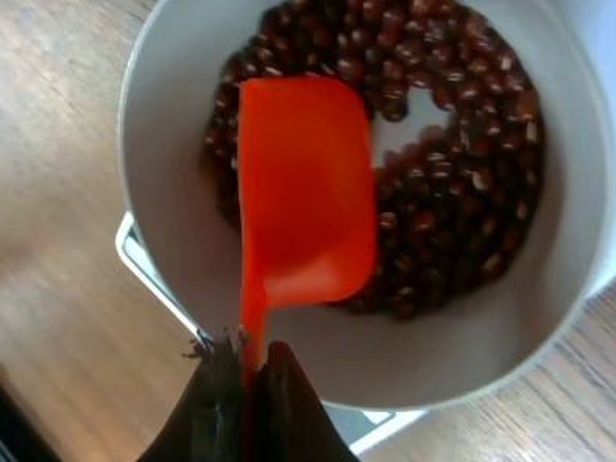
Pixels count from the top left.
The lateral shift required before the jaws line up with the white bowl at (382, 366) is 3.4 centimetres to the right.
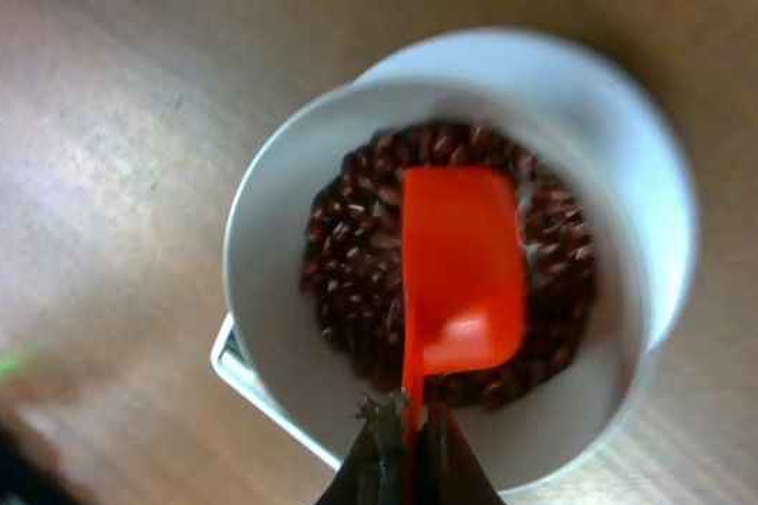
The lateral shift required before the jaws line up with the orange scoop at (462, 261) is 1.0 centimetres to the right.
